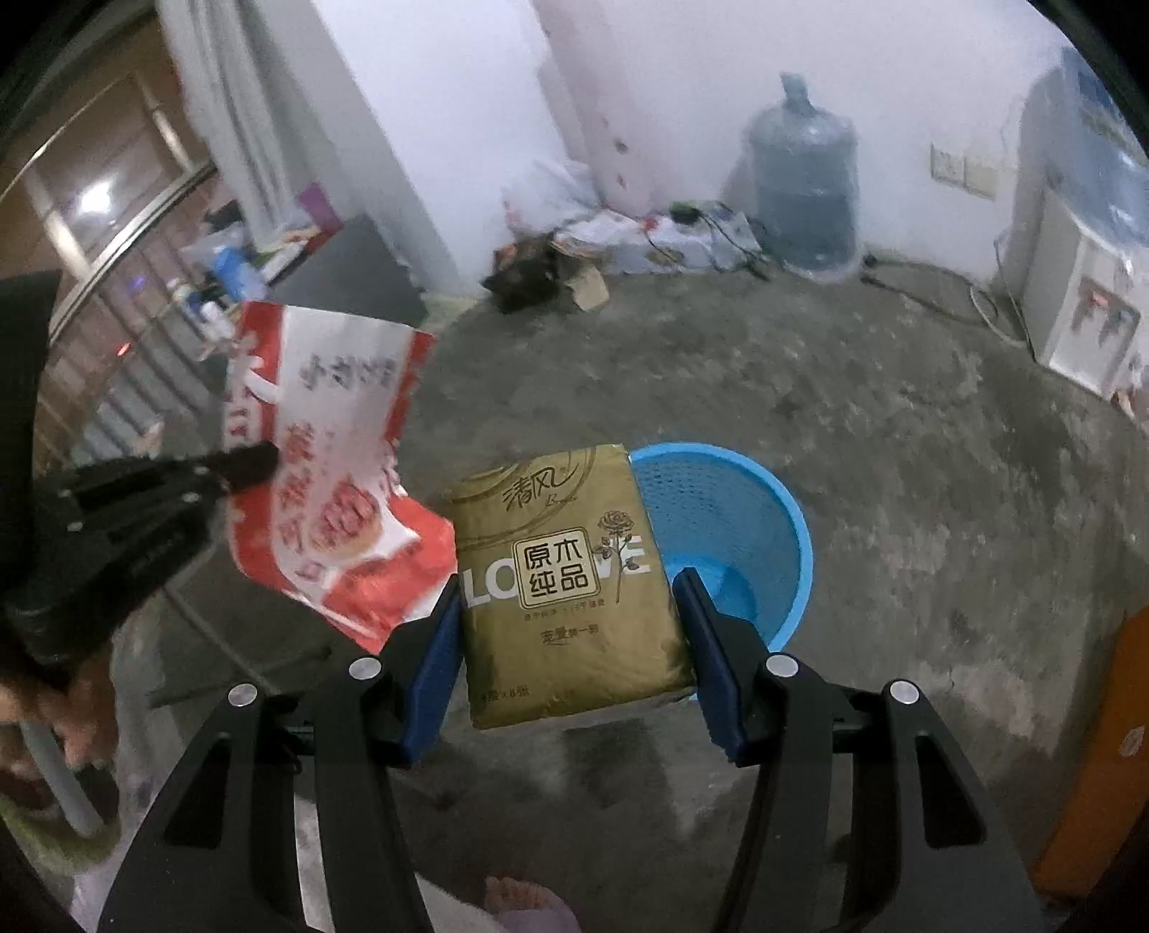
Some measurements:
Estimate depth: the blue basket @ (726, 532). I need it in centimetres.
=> 50.8 cm.
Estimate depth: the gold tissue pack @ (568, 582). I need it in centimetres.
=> 10.2 cm.
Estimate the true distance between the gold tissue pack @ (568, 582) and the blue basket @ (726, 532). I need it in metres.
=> 0.450 m.
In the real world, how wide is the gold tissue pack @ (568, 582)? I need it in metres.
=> 0.049 m.
